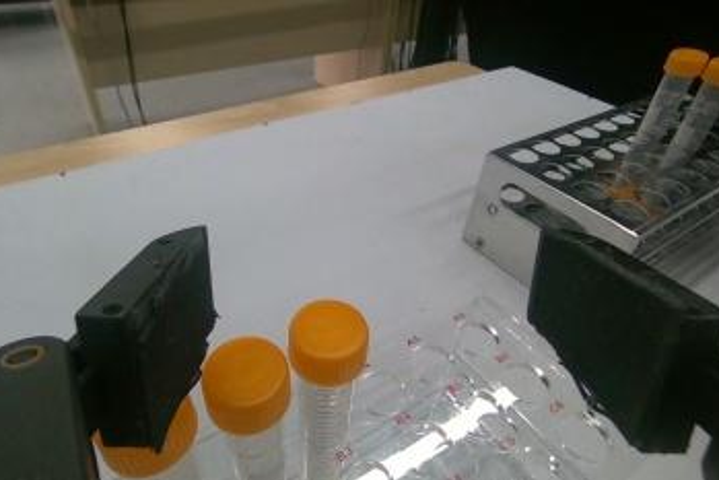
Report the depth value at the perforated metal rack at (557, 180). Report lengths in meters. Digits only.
0.263
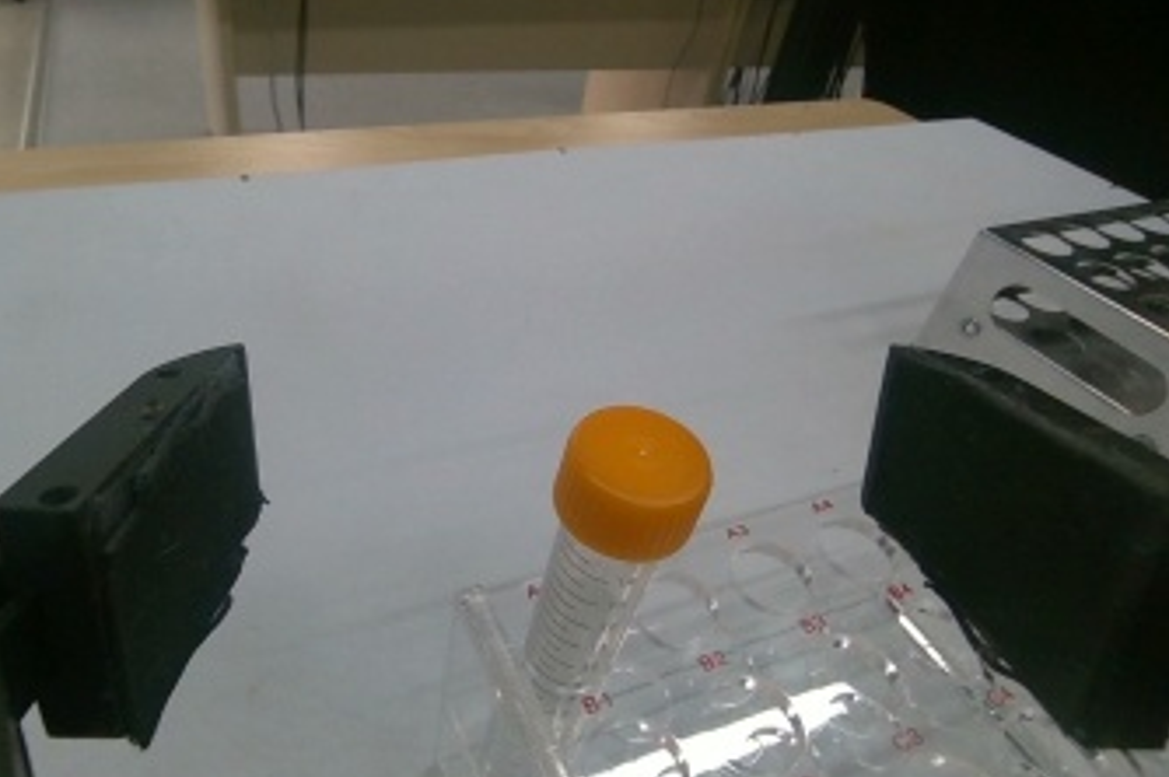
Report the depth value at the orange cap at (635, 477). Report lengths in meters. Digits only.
0.102
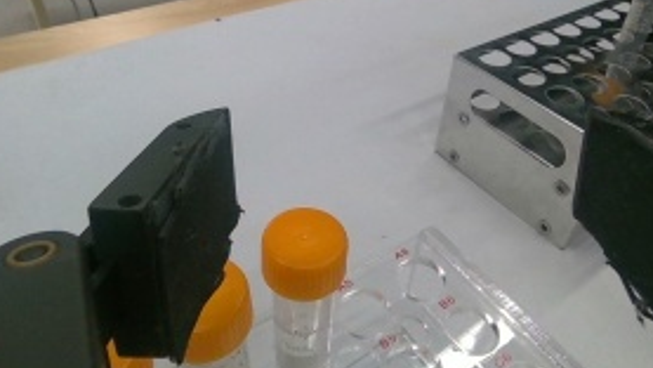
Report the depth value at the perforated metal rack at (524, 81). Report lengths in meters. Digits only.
0.279
